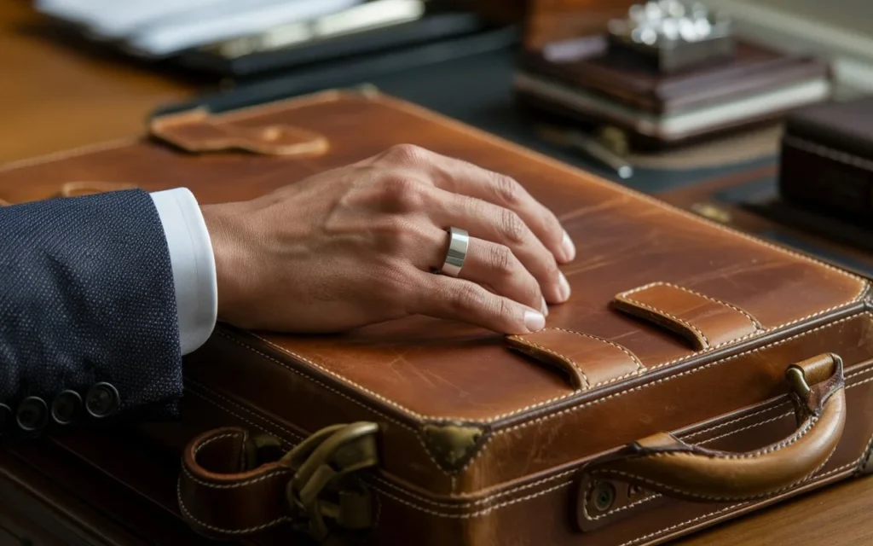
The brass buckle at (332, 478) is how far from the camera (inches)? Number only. 39.4
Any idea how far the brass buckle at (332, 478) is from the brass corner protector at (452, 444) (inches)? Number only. 2.5
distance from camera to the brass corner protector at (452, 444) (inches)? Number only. 38.4
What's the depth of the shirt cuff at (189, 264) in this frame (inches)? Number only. 42.4
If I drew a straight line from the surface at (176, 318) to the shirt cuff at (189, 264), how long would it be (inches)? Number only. 1.1
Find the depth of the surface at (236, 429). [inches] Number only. 41.7
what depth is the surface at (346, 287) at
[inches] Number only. 42.2
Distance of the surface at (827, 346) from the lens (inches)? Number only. 42.8
